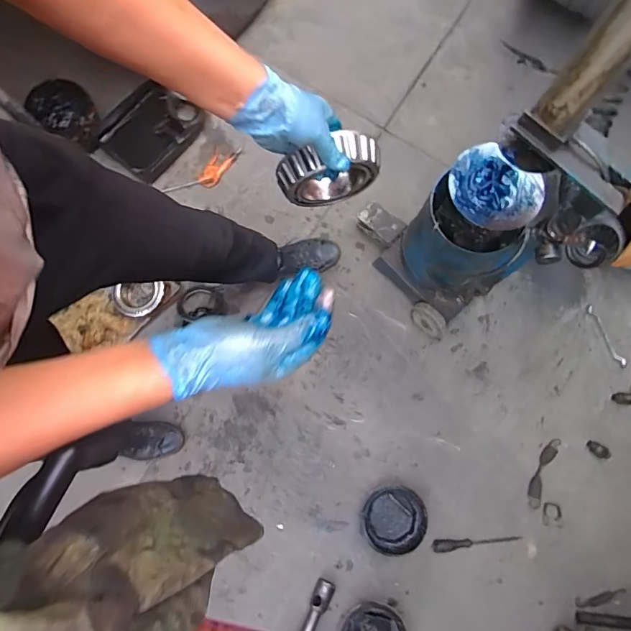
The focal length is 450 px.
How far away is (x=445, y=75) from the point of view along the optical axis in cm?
145.3

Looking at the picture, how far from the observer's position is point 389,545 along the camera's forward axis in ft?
3.64

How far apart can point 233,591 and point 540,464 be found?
0.85 metres

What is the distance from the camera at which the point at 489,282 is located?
43.33 inches

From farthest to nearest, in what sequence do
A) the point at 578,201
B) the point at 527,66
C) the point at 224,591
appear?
the point at 527,66
the point at 224,591
the point at 578,201

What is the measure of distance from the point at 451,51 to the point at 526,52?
0.24 m

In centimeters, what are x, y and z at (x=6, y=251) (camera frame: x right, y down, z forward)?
(-18.7, -3.8, 27.0)

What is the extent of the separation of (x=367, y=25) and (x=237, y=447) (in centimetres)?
139.1

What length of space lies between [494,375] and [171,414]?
2.900ft

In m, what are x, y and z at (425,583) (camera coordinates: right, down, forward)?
(0.280, 0.685, 1.145)

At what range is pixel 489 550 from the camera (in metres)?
1.17

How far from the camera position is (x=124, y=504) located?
44.8 centimetres

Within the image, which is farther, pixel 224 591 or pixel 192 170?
pixel 192 170

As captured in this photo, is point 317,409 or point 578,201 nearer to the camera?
point 578,201

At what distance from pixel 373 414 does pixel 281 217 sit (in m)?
0.62

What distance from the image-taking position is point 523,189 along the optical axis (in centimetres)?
87.2

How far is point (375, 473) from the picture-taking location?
3.802ft

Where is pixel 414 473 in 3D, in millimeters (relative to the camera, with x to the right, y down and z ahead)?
(256, 409, 1161)

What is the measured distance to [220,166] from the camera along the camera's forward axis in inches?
52.20

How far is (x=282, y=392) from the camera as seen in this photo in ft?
3.95

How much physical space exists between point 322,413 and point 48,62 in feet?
4.03

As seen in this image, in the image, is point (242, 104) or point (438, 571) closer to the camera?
point (242, 104)

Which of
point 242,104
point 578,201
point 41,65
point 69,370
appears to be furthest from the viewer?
point 41,65
